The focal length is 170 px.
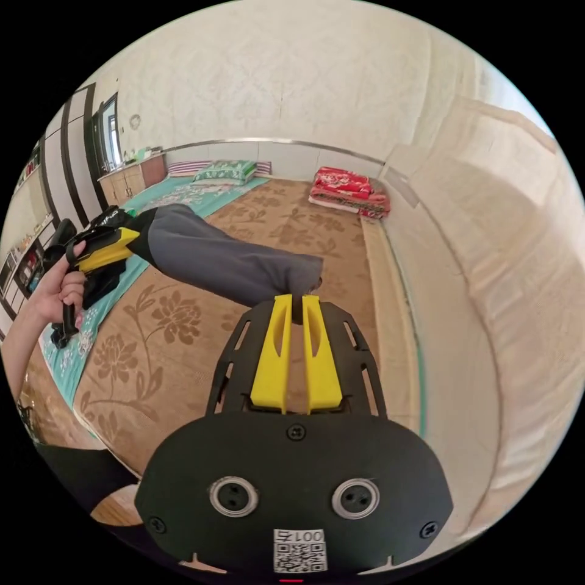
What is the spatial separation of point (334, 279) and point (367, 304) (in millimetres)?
149

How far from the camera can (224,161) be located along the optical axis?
1204 millimetres

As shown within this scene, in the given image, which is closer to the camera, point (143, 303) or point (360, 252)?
point (143, 303)

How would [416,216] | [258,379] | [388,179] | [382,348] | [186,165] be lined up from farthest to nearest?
1. [186,165]
2. [388,179]
3. [416,216]
4. [382,348]
5. [258,379]

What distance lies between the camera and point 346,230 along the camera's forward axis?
0.871 metres

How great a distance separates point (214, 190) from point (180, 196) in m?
0.284

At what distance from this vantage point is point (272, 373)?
0.067 m

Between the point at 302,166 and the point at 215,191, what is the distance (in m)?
0.804

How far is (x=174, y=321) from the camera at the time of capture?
441 millimetres

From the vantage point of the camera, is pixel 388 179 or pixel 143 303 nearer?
pixel 143 303

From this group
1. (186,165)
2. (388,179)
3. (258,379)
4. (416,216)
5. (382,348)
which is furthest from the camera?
(186,165)

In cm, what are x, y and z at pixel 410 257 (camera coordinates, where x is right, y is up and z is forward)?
(53.4, 16.2, 66.0)

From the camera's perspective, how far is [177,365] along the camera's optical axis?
0.362m

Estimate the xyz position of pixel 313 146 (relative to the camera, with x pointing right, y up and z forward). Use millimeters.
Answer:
(177, 1281, 1181)

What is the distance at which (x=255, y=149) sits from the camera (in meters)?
1.255

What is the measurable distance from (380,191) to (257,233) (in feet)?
2.817

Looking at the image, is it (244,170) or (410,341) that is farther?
(244,170)

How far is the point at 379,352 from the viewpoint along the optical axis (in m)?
0.441

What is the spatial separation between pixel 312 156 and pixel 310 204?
66.0 cm

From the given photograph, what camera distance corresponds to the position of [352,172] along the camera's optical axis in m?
1.211

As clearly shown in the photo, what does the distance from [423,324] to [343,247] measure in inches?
18.78

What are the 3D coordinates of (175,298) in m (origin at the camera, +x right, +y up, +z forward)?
(-0.390, -0.018, 0.495)

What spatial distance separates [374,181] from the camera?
1.066 meters
